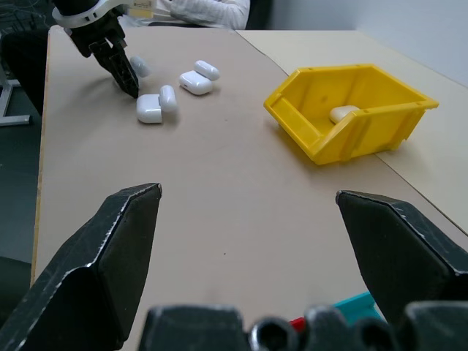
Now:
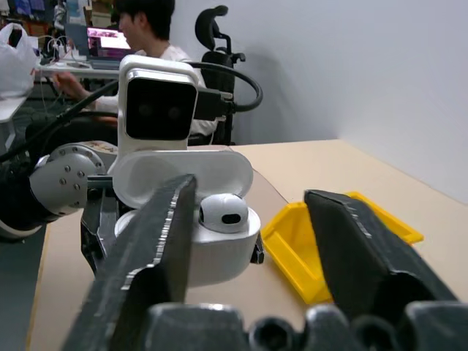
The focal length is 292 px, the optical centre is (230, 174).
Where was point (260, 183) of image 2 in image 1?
[268, 66]
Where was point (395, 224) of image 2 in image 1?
[410, 89]
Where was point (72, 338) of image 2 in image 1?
on the gripper
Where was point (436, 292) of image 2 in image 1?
on the gripper
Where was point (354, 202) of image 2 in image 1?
on the gripper
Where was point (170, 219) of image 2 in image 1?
on the gripper
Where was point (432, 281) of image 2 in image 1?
on the gripper
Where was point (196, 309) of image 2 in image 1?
on the gripper
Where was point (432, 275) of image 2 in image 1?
on the gripper
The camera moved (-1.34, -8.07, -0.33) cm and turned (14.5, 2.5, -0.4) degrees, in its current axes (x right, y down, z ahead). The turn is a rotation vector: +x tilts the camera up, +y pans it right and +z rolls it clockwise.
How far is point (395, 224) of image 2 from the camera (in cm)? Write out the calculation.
In image 1: (410, 89)
Lens distortion: small
Corrected for the turn = (410, 89) rotated by (-14.5, -2.5, 0.4) degrees = (387, 167)
Disparity in y = 167 - 224 = -57 px
Pixels from centre = 167 - 174 = -7 px
Depth = (focal length * move down - pixels from centre * move ahead) / disparity = (292 * (-8.07) - (-7) * (-0.33)) / (-57) = (-2356.44 - 2.31) / (-57) = -2358.75 / (-57) = 41.4 cm
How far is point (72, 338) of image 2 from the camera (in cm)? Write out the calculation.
In image 1: it moves with the camera, so can't triangulate
Estimated depth: about 4.3 cm
